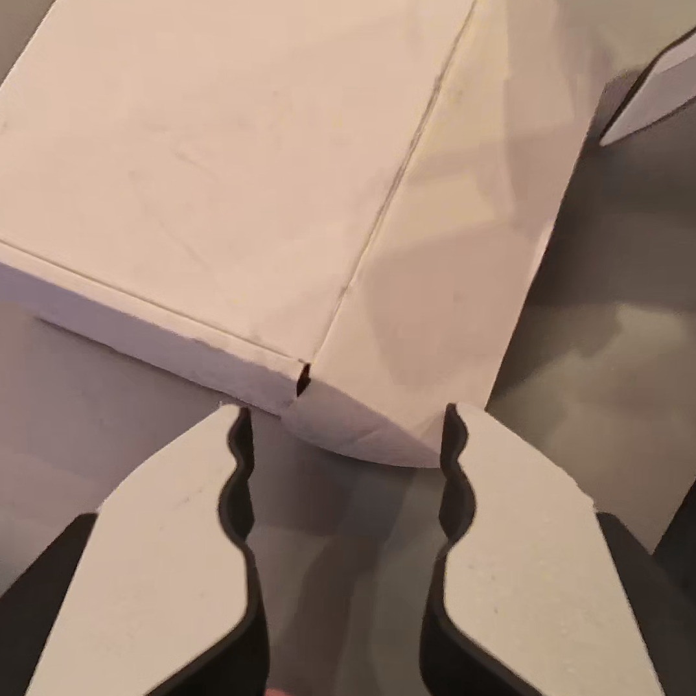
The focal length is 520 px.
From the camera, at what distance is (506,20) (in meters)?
0.178

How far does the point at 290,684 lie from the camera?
0.147 m

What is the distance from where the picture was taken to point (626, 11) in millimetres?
255

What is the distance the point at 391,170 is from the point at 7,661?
0.137 meters

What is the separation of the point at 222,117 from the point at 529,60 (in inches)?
3.80

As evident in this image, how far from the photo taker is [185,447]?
0.345 feet

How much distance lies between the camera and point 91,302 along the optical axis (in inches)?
5.30

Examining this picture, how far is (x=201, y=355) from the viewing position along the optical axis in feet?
0.458

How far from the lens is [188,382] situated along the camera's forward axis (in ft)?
0.598

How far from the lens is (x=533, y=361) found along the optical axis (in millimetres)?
193

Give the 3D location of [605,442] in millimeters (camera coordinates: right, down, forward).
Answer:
(92, 35, 183)

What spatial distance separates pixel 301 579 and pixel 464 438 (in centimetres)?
8.5

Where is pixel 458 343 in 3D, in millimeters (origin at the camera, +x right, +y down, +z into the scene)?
(31, 1, 151)

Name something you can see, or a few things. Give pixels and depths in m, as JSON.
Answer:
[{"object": "white mailer box", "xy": [230, 99], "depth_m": 0.153}]
